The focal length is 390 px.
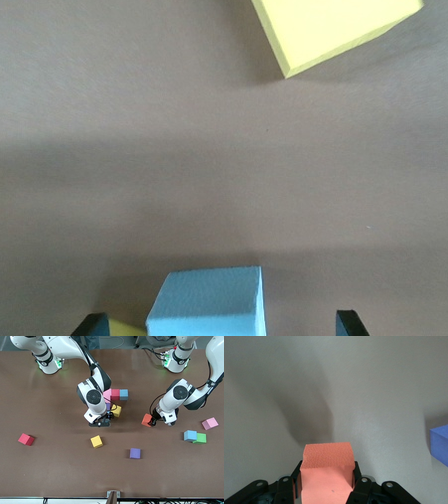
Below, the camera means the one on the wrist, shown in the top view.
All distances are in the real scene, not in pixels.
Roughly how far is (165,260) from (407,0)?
0.651ft

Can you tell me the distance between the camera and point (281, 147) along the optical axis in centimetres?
23.3

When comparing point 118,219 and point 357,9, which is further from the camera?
point 118,219

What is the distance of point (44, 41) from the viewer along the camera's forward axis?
239mm

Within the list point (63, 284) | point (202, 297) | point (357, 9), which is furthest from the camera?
point (63, 284)

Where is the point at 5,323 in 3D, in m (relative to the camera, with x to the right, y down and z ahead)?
(-0.153, 0.109, 0.275)

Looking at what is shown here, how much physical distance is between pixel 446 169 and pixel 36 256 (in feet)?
0.885

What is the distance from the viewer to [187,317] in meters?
0.193

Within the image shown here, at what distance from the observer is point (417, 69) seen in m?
0.217

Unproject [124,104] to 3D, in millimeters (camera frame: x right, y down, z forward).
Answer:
(-60, -39, 240)

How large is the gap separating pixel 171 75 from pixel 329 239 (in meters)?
0.141

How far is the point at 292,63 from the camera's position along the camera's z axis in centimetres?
16.8

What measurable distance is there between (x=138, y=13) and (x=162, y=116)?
0.199 ft

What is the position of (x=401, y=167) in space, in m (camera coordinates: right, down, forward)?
(0.108, 0.000, 0.227)

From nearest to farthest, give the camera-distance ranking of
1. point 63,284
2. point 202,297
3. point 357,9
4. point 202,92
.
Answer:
point 357,9 → point 202,297 → point 202,92 → point 63,284

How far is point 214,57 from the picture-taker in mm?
229

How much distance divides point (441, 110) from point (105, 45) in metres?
0.203

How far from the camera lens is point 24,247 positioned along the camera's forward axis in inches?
10.36

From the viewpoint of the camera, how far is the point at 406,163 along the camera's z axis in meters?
0.226

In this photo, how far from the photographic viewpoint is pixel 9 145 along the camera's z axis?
25.3cm

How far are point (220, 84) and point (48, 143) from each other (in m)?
0.115

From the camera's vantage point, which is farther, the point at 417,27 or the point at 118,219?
the point at 118,219
